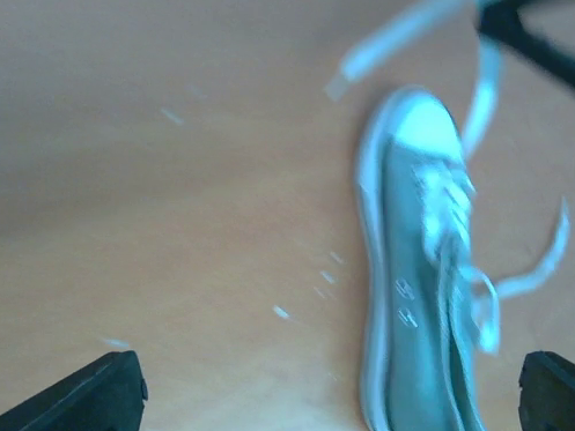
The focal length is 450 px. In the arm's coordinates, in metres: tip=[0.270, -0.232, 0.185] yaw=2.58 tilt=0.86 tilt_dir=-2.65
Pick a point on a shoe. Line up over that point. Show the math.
Shoe: pixel (428, 325)
Going straight down, the gripper lands at: (168, 363)
Offset right in the picture ≈ 0.139 m
Offset up in the picture ≈ 0.021 m
Picture right, in the arm's axes = (cos(yaw), sin(yaw)) = (cos(2.58), sin(2.58)) = (-0.846, 0.533)
Picture up, in the arm's axes = (-sin(yaw), cos(yaw)) = (-0.533, -0.846)
Move = offset right * picture right + offset up * picture up = 0.139 * (-0.846, 0.533) + 0.021 * (-0.533, -0.846) = (-0.129, 0.056) m
Goal = tip + move = (0.270, -0.232) + (-0.129, 0.056) = (0.141, -0.176) m
Length of the move = sqrt((-0.129)^2 + 0.056^2) = 0.141 m
Already lined up (within 0.02 m)? 0.141 >= 0.02, so no
